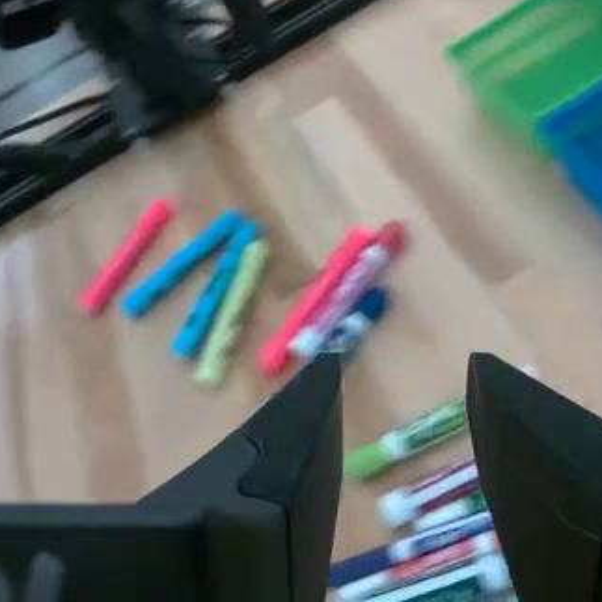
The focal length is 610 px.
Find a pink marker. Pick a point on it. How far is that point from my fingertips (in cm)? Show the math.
Where the fingertips would meet: at (406, 372), depth ≈ 10.9 cm
Pink marker: at (97, 293), depth ≈ 51.3 cm
Forward = object depth - fingertip depth = 51.3 - 10.9 = 40.4 cm
Right of the fingertips ≈ -22.3 cm
Down from the fingertips ≈ 0.2 cm
Straight-line distance = √(forward² + right² + down²) = √(40.4² + (-22.3)² + 0.2²) = 46.1 cm
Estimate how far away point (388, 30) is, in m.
0.602
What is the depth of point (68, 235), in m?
0.594
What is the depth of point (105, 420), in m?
0.453
